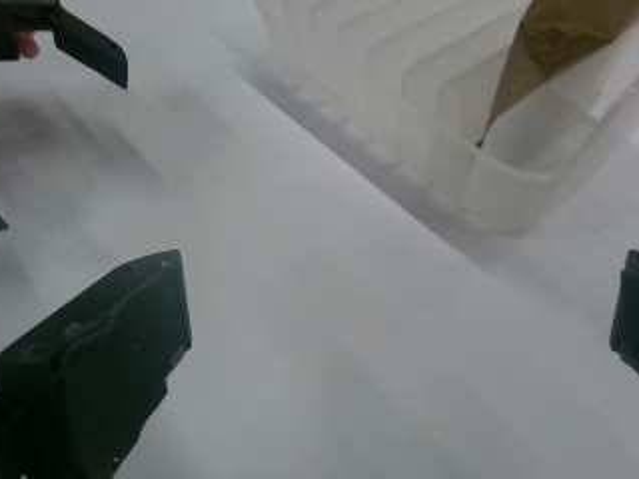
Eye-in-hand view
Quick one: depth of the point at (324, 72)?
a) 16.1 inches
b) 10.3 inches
b)
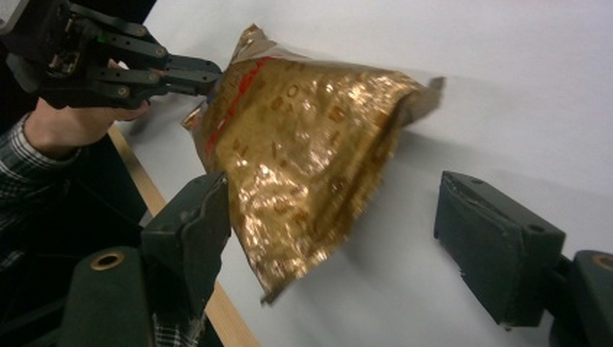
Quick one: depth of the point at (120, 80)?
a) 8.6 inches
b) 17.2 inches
a)
